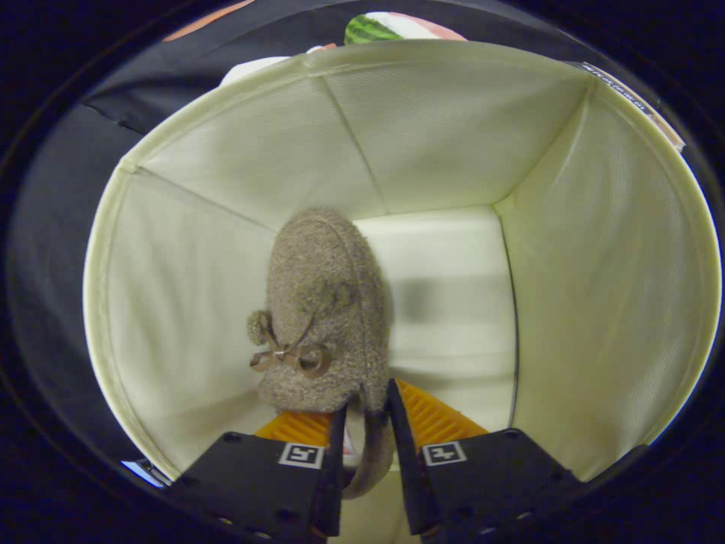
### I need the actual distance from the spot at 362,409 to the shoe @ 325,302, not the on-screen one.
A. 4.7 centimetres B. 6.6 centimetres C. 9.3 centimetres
B

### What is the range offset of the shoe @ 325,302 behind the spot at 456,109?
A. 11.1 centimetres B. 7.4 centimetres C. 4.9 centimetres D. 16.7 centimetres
C

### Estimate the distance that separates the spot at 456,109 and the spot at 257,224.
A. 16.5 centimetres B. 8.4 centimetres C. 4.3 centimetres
A

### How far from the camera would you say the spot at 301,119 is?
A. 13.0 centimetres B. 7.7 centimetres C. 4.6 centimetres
B

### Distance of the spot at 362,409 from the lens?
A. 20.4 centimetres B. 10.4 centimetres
B

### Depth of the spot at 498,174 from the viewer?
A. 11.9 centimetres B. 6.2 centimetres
A

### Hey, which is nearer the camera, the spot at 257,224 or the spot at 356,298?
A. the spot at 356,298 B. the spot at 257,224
A

